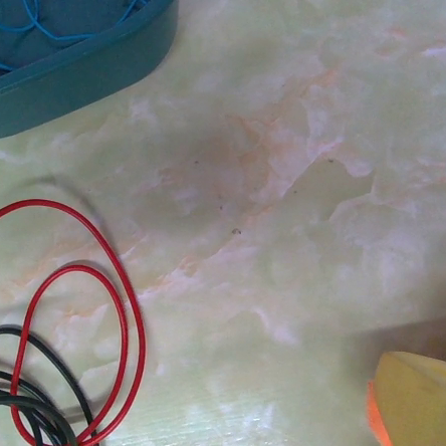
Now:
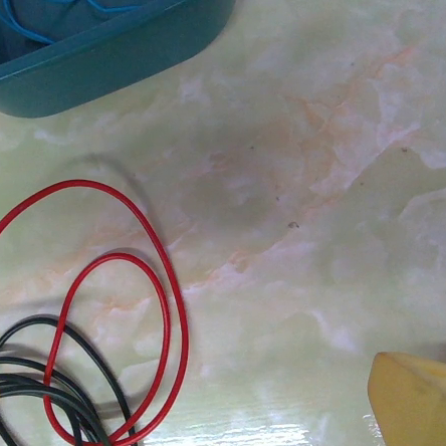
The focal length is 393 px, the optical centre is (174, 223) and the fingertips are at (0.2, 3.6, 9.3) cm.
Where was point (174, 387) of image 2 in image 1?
[133, 387]
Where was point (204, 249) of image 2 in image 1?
[155, 257]
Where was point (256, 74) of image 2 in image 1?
[199, 95]
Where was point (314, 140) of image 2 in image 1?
[252, 153]
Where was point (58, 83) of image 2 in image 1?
[13, 108]
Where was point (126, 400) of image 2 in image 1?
[87, 403]
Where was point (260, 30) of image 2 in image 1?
[201, 55]
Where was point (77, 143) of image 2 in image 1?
[35, 161]
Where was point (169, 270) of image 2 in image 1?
[123, 278]
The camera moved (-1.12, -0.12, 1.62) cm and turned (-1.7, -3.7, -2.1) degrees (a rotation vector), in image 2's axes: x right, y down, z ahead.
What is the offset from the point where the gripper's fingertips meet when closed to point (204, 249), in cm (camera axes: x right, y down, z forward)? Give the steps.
Same point in image 1: (155, 257)
Lens distortion: small
Corrected for the turn = (155, 257) rotated by (1.7, 3.7, 2.1) degrees = (179, 245)
Parallax in x = 179 - 204 = -25 px
Pixels from centre = 179 - 174 = 5 px
Depth = (focal length · move right - pixels from centre · move ahead) / parallax = (393 · (-1.12) - 5 · 1.62) / (-25) = (-440.16 - 8.1) / (-25) = -448.26 / (-25) = 17.9 cm
Right of the camera = (x - centre x) · depth / focal length = (204 - 174) · 17.9 / 393 = 1.4 cm
Down from the camera = (y - centre y) · depth / focal length = (249 - 223) · 17.9 / 393 = 1.2 cm
Offset = (right, down, depth) - fingertips = (1.4, 1.2, 17.9) - (0.2, 3.6, 9.3) = (1.2, -2.4, 8.6) cm
Between the fingers? no
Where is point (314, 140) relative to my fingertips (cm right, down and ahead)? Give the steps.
Same point in image 1: (252, 153)
Lens distortion: small
Corrected for the turn = (252, 153) rotated by (1.7, 3.7, 2.1) degrees = (282, 143)
Parallax in x = 282 - 314 = -32 px
Pixels from centre = 282 - 174 = 108 px
Depth = (focal length · move right - pixels from centre · move ahead) / parallax = (393 · (-1.12) - 108 · 1.62) / (-32) = (-440.16 - 174.96) / (-32) = -615.12 / (-32) = 19.2 cm
Right of the camera = (x - centre x) · depth / focal length = (314 - 174) · 19.2 / 393 = 6.8 cm
Down from the camera = (y - centre y) · depth / focal length = (140 - 223) · 19.2 / 393 = -4.1 cm
Offset = (right, down, depth) - fingertips = (6.8, -4.1, 19.2) - (0.2, 3.6, 9.3) = (6.6, -7.7, 9.9) cm
Between the fingers? no
